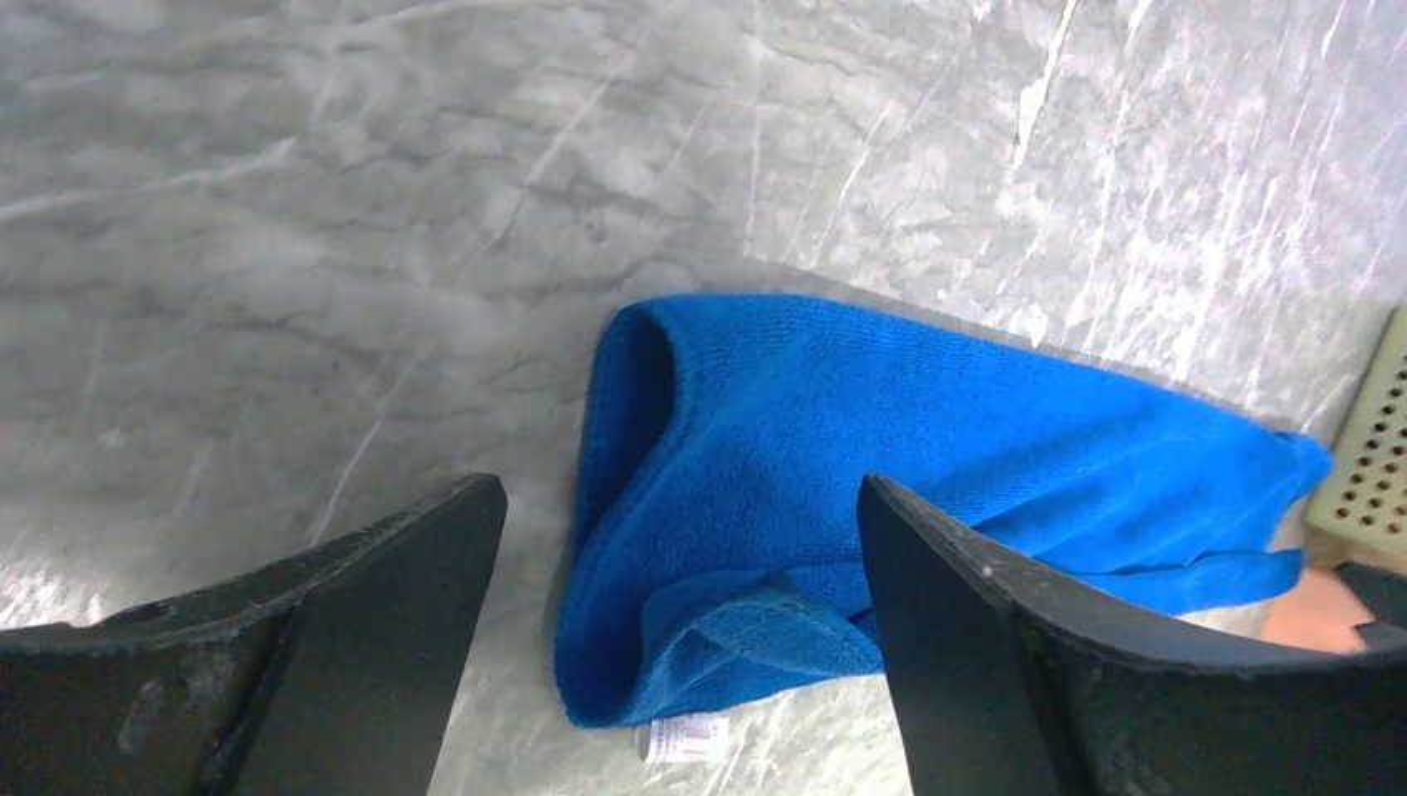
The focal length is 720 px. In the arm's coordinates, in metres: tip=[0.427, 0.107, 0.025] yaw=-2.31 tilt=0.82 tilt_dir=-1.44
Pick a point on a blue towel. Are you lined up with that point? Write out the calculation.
Blue towel: pixel (769, 397)
Going straight down, the gripper lands at: (657, 477)
Error right in the picture ≈ 0.039 m
Error up in the picture ≈ 0.010 m
Picture right, in the arm's axes = (cos(yaw), sin(yaw)) = (cos(-2.31), sin(-2.31)) = (-0.674, -0.739)
Picture up, in the arm's axes = (-sin(yaw), cos(yaw)) = (0.739, -0.674)
Move = error right * picture right + error up * picture up = 0.039 * (-0.674, -0.739) + 0.010 * (0.739, -0.674) = (-0.019, -0.036) m
New position = tip + move = (0.427, 0.107) + (-0.019, -0.036) = (0.408, 0.071) m
Distance to move = sqrt((-0.019)^2 + (-0.036)^2) = 0.041 m
Lined up (within 0.02 m)? 0.041 >= 0.02, so no
